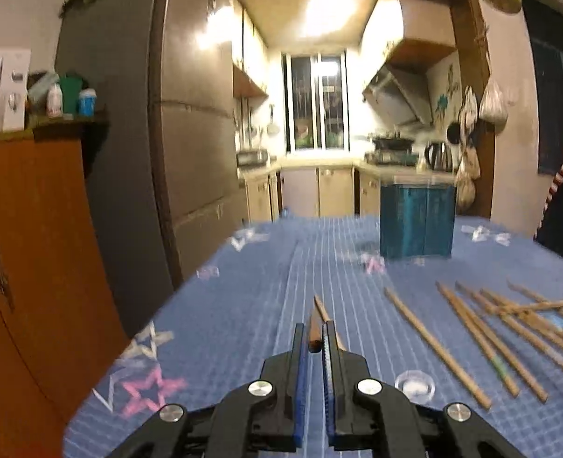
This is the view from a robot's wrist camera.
[request] If you stretched a string from pixel <547, 363> straight to pixel <248, 123>, how long would it be?
1. 1671 mm
2. 2442 mm
3. 3568 mm
[reply] 3.
[request] Which one is more distant from the lens: pixel <412, 106> or pixel <318, 179>?
1. pixel <412, 106>
2. pixel <318, 179>
[reply] 2.
[request] depth from camera for pixel <424, 221>
1. 98 mm
2. 452 mm
3. 210 mm
[reply] 2.
[request] Tell me how far into the scene pixel <471, 79> sits, measured from the camera.
1. 1196 mm
2. 630 mm
3. 2268 mm
[reply] 1.
[request] how far away is pixel <248, 123> from the camera in this shot
1. 6181 mm
2. 3361 mm
[reply] 2.
[request] From where this photo was taken, how far away is pixel <547, 363>?
1. 169 mm
2. 105 mm
[reply] 1.
